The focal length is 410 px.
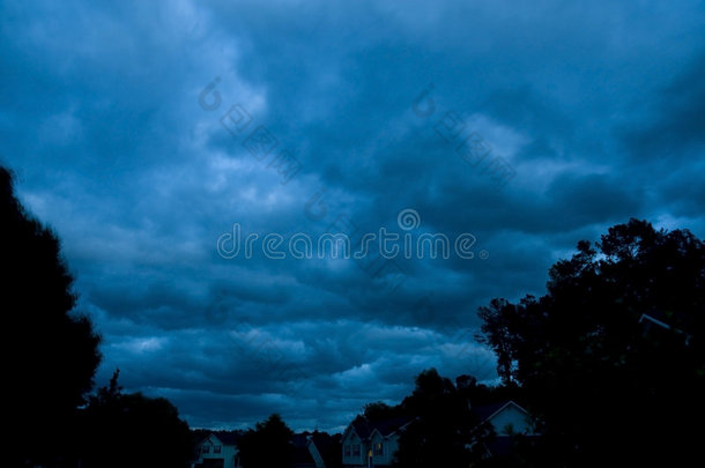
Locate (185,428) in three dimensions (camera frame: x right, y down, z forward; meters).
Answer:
(-29.77, 34.62, 73.06)

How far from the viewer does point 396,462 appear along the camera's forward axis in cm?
2014

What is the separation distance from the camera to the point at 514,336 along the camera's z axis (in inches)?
2689

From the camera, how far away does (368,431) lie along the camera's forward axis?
65.6 metres

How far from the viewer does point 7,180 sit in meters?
18.2

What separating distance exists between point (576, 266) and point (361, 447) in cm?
4282

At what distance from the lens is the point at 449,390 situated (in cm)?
1992

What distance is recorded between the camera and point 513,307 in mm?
68812

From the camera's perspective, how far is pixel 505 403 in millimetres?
48094

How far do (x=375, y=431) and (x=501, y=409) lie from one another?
22.1 m

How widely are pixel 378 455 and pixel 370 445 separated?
11.1 feet

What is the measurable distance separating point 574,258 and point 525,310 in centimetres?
1244

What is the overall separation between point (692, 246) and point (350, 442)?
5668 centimetres

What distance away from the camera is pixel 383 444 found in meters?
59.8

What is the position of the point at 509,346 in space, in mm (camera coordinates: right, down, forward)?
(26201, 18756, 68562)

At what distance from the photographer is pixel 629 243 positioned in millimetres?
54188

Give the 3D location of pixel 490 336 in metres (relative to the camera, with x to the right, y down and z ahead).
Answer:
(23.72, 17.66, 70.38)
